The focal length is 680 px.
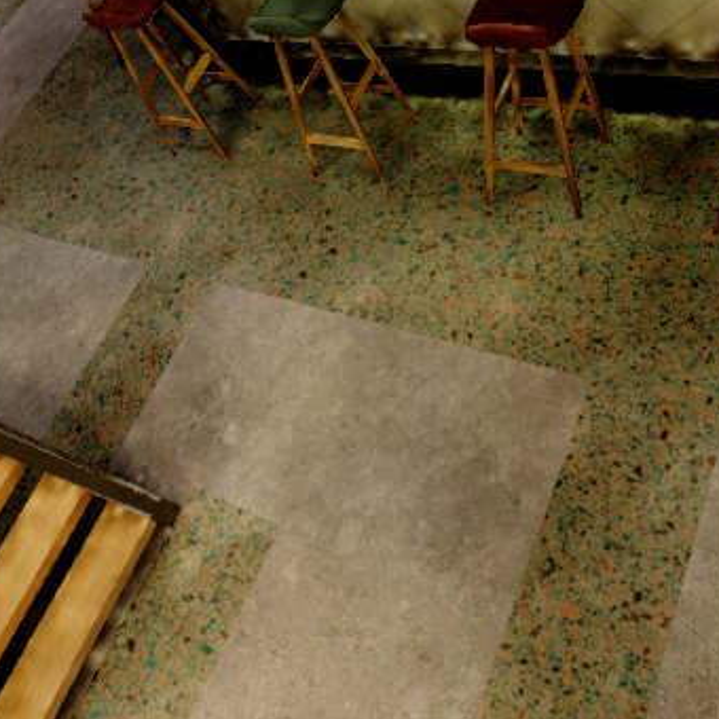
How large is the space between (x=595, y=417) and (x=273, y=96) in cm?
280

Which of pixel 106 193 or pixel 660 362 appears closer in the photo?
pixel 660 362

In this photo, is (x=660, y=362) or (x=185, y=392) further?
(x=185, y=392)

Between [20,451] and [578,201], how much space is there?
2408mm

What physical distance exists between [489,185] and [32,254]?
2877mm

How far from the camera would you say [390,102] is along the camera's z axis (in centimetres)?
377

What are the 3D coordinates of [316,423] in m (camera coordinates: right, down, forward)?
(-0.19, 0.28, 3.03)

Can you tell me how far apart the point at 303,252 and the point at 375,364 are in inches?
31.9

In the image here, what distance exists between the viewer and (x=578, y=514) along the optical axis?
2482 mm

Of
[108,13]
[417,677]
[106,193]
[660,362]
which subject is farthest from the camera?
[106,193]

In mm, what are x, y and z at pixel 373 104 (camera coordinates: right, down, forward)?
(82, -1450, 3811)

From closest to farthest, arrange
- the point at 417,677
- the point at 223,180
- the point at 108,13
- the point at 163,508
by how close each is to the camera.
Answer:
the point at 417,677 → the point at 163,508 → the point at 108,13 → the point at 223,180

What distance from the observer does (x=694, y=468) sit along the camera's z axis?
2411mm

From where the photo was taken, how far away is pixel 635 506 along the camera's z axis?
2425mm

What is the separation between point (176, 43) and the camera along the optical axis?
4.76 metres

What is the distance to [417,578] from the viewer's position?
8.48ft

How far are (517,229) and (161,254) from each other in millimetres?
1995

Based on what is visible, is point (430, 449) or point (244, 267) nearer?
point (430, 449)

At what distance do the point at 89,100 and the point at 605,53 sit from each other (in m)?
3.53

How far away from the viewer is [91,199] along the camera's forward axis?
14.1ft

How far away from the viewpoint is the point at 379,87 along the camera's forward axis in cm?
344

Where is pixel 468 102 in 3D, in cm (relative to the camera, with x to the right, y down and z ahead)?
(58, -137, 357)

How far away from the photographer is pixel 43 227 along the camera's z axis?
4342mm
